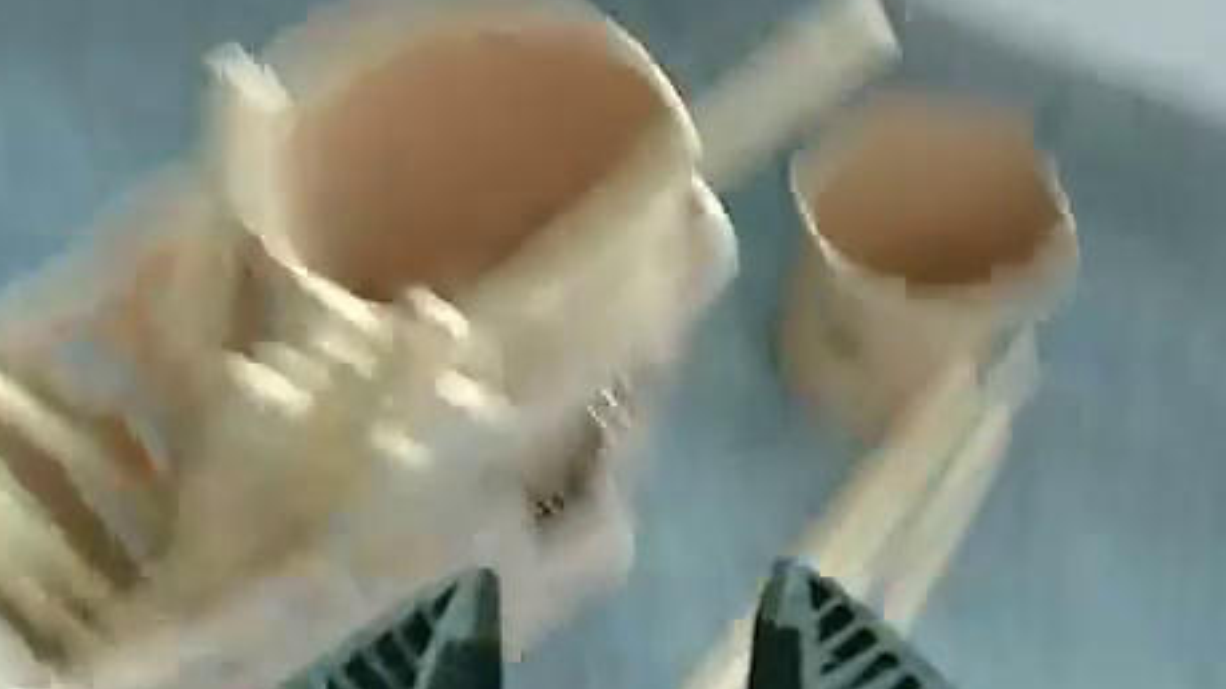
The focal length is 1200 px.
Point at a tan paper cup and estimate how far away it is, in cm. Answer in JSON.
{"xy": [941, 249], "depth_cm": 39.0}
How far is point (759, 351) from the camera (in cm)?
39.2
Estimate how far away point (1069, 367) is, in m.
0.399
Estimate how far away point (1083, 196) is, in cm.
44.0
